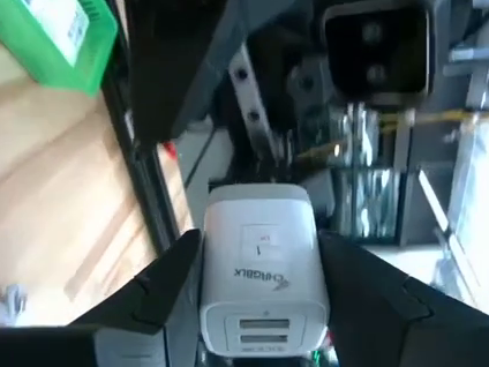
- Looking through the camera, how would the white charger block at 264,309 have to move, left/right, up/down and forward/back, to end up at the green basket at 27,29? Measure in centimeters. Count right and down and forward as positive. Answer in JSON.
- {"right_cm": -18.2, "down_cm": -16.2, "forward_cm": 23.2}
- The gripper's maximum opening is 4 cm. Is the white charger block at 264,309 too wide to go between the fingers? Answer in JSON.
- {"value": false}
